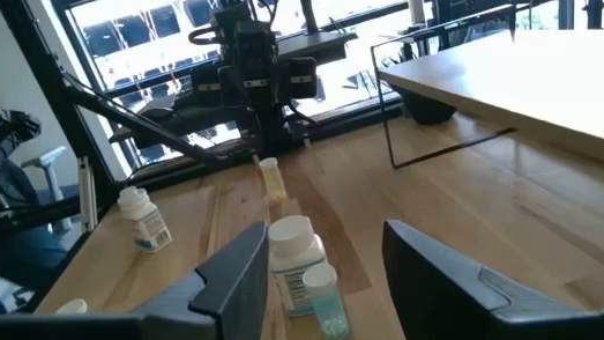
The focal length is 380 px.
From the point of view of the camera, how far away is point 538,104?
10.13 inches

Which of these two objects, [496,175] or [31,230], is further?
[31,230]

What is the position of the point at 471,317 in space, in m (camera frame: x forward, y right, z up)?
(0.064, 0.029, -0.025)

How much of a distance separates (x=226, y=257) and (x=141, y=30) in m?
3.536

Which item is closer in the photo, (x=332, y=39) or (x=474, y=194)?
(x=474, y=194)

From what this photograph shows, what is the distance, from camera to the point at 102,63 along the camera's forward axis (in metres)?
3.179

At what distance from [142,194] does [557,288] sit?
47.6 centimetres

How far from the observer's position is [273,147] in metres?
0.745

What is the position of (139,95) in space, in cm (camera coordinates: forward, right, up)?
(330.7, -145.3, 66.3)

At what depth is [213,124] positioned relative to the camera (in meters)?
1.061

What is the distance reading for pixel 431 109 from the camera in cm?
66.1

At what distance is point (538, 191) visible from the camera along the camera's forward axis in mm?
419

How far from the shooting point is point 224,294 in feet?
0.207

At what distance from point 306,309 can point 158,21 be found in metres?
3.324

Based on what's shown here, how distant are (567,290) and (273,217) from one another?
1.109 feet

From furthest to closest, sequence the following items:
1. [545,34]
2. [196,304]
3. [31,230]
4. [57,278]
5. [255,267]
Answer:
[31,230] → [57,278] → [545,34] → [255,267] → [196,304]

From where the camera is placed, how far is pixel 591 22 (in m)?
2.754
